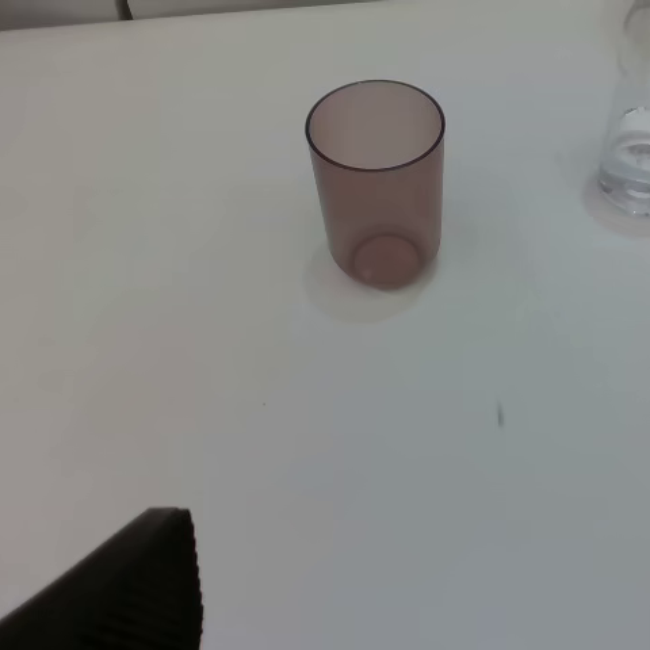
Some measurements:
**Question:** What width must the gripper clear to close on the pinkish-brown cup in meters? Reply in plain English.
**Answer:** The width of the pinkish-brown cup is 0.066 metres.

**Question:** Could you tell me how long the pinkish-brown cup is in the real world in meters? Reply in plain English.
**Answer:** Taking its longest dimension, the pinkish-brown cup measures about 0.113 metres.

